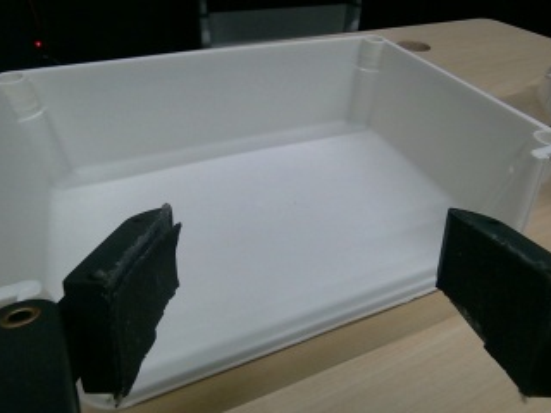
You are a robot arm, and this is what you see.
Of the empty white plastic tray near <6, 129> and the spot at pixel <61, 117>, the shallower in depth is the empty white plastic tray near <6, 129>.
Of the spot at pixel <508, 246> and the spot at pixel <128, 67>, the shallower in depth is the spot at pixel <508, 246>.
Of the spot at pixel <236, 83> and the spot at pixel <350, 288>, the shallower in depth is the spot at pixel <350, 288>.
